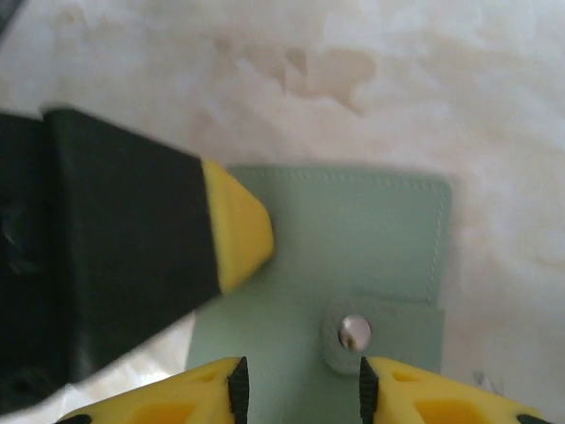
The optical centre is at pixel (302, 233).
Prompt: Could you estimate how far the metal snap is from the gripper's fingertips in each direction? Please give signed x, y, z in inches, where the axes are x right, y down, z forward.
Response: (0.6, -0.2, 1.0)

